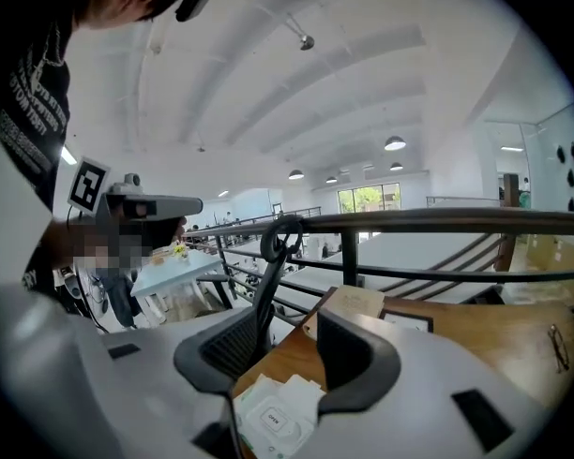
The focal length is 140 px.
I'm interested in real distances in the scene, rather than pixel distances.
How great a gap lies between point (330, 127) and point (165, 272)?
5079 mm

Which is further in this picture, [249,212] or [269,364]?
[249,212]

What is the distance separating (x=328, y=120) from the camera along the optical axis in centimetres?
337.9

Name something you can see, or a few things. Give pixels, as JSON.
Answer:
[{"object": "pack", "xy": [276, 420]}, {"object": "railing", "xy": [437, 223]}]

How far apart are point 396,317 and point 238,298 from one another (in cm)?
169.0

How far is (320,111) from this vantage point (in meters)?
3.17

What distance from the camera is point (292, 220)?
1.446 feet

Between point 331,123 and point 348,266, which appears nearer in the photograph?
point 348,266

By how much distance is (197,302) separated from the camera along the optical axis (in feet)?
5.68

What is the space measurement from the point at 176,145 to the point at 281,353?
16.753ft

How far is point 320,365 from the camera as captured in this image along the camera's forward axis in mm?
227

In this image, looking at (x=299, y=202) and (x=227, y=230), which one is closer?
(x=227, y=230)

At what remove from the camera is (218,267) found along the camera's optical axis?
1.17 meters

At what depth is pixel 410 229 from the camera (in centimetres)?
37.8

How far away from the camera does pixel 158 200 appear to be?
14.5 centimetres

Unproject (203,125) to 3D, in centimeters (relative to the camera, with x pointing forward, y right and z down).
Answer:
(286.9, -212.2, -266.2)

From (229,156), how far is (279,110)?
238.7cm

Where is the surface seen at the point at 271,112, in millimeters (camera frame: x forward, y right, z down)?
(3029, -389, -2959)
